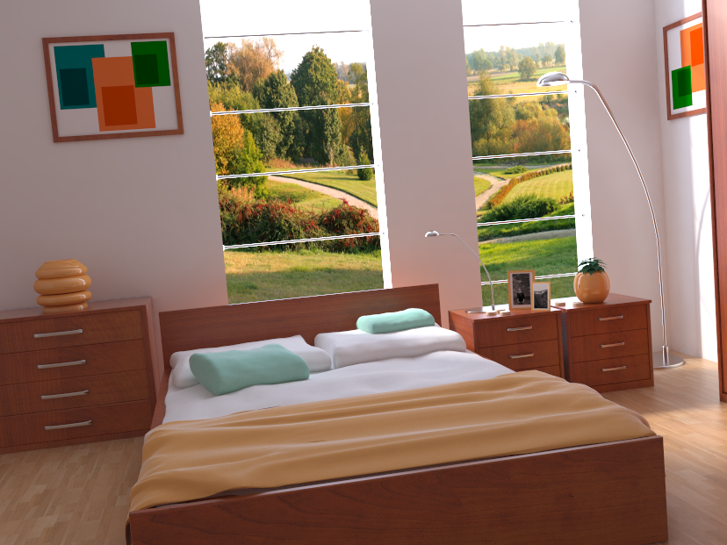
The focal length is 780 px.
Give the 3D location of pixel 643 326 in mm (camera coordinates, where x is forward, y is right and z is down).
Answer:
(3828, 1356, 264)

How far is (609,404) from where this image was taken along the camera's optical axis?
2415 millimetres

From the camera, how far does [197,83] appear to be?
3.99 m

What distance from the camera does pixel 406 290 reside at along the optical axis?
4.03m

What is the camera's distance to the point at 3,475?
10.5 feet

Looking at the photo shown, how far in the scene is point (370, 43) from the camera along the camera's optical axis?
4.22m

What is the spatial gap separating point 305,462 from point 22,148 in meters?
2.59

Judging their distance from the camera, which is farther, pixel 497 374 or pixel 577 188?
pixel 577 188

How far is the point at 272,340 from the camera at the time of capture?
12.2ft

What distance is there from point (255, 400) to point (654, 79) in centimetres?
307

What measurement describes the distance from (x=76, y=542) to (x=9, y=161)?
2138mm

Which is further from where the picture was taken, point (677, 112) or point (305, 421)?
point (677, 112)

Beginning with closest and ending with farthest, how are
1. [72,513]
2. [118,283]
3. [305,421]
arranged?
[305,421] → [72,513] → [118,283]

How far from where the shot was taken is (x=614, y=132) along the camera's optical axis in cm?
448

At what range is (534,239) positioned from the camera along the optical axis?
6.35 meters

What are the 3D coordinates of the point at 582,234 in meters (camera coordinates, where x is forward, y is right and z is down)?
(4.60, 1.28, -0.22)

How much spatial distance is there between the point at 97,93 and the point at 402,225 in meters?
1.73

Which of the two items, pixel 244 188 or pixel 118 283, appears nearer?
pixel 118 283

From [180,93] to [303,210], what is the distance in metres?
2.35

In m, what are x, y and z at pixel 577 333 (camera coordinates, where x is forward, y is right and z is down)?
(3.76, 1.02, 0.29)

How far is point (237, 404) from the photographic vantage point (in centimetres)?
283

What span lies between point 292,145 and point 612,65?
8.63 feet

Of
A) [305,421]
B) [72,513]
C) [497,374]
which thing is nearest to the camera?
[305,421]
